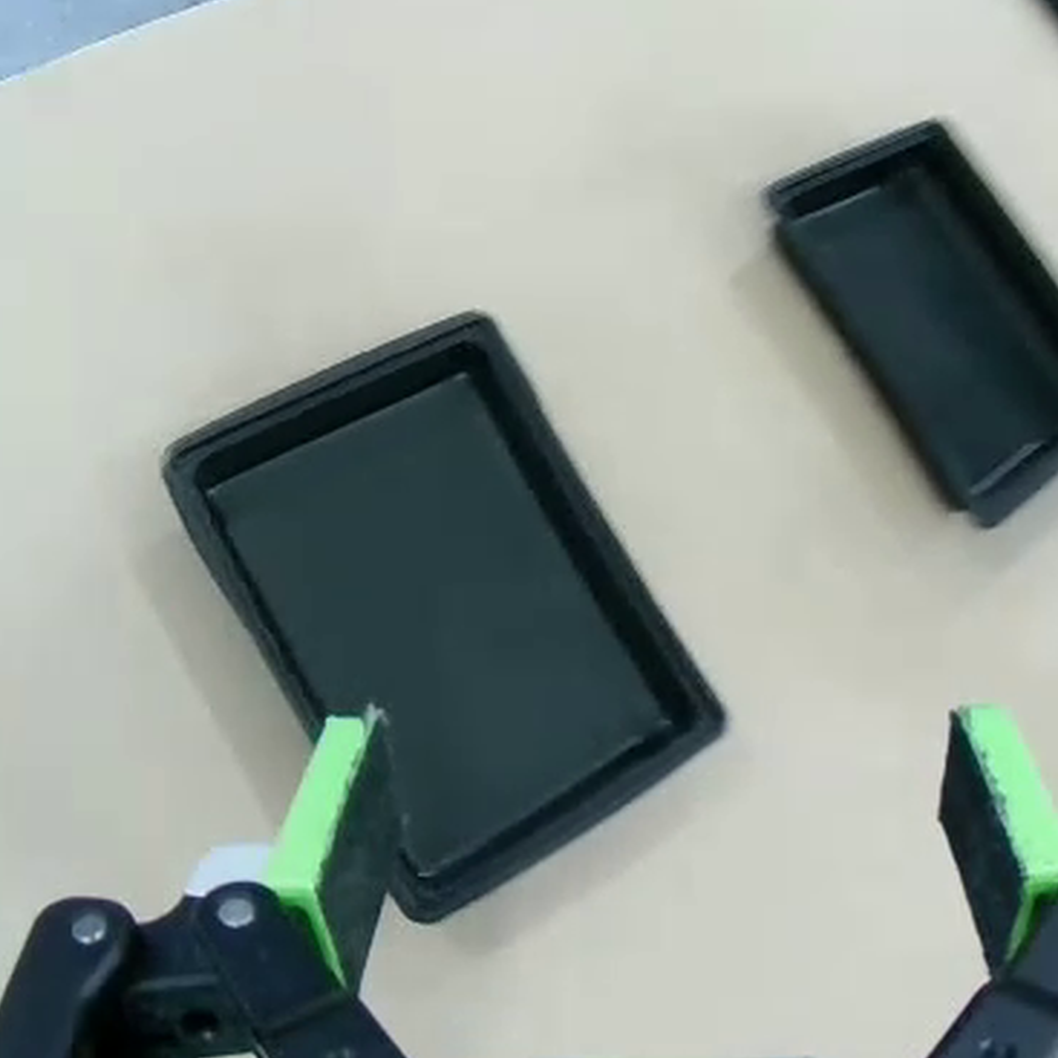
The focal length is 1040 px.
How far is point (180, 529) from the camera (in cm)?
35.7
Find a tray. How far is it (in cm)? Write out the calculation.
Pixel: (393, 520)
Edges: (318, 379), (575, 833)
Apparent size = sqrt((575 - 318)^2 + (833 - 379)^2) = 522 px
Real size ≈ 18.8 cm
Depth = focal length * real size / apparent size = 1040 * 18.8 / 522 = 37.5 cm
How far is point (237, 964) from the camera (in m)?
0.084
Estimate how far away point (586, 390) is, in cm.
43.9
